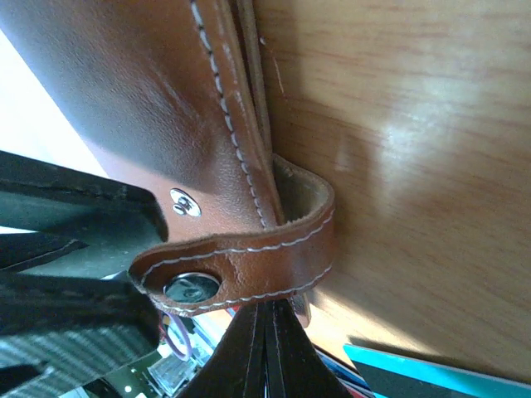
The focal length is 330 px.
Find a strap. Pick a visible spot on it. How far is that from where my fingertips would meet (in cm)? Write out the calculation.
Where the fingertips would meet: at (265, 312), depth ≈ 9.5 cm
Strap: at (275, 263), depth ≈ 5.8 cm
Forward = object depth − fingertip depth = 5.8 − 9.5 = -3.7 cm
Right of the fingertips ≈ 0.2 cm
Down from the fingertips ≈ -2.2 cm
Distance = √(forward² + right² + down²) = √((-3.7)² + 0.2² + (-2.2)²) = 4.3 cm
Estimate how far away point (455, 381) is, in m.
0.069
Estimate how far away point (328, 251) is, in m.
0.065
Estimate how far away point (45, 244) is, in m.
0.072
